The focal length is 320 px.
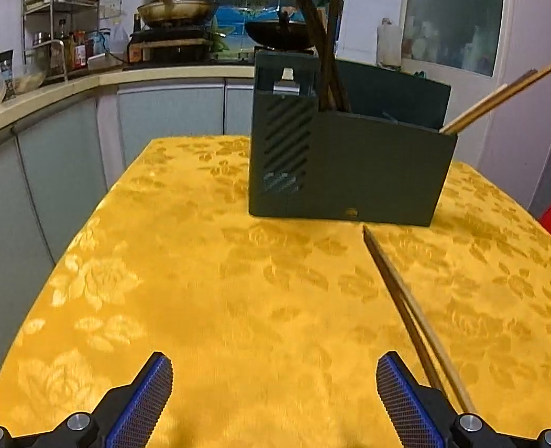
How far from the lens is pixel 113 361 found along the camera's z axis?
6.64 inches

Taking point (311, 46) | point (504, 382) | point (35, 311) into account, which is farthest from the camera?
point (311, 46)

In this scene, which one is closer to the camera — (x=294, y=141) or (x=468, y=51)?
(x=294, y=141)

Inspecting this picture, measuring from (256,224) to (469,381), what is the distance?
235 millimetres

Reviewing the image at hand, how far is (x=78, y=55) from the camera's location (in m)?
1.04

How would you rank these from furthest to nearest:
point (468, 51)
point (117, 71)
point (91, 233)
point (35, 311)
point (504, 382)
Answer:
point (117, 71)
point (468, 51)
point (91, 233)
point (35, 311)
point (504, 382)

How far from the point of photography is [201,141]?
543 millimetres

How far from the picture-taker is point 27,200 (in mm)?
611

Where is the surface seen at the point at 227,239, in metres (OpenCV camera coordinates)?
(-0.044, 0.014, 0.293)

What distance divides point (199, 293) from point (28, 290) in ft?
2.19

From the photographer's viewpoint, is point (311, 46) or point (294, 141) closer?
point (294, 141)

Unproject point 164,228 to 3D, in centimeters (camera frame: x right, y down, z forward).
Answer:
(-10.7, 0.3, 30.1)

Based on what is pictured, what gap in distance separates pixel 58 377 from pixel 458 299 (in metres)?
0.31

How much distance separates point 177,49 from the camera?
102.1cm

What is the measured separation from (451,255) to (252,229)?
20.9 centimetres

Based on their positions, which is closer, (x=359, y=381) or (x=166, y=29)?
(x=359, y=381)

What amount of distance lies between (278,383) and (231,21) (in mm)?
1565

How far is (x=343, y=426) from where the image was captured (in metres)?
0.15

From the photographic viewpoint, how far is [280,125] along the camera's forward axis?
0.28 meters

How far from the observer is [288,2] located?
126.2 cm

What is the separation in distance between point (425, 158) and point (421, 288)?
5.30 inches

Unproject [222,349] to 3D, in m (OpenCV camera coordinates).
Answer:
(-0.033, 0.077, 0.187)

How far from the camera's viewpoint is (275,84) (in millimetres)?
277
